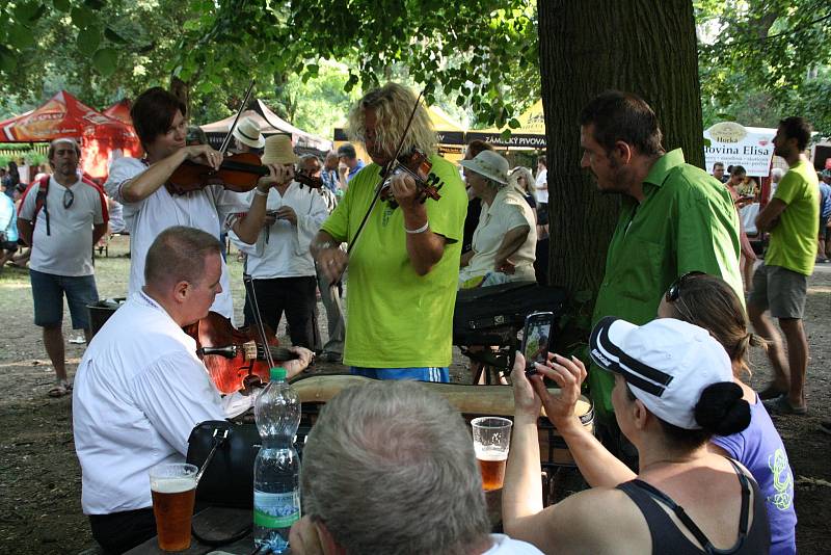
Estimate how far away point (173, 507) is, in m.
1.90
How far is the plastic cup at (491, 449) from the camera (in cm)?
233.8
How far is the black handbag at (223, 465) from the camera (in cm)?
206.6
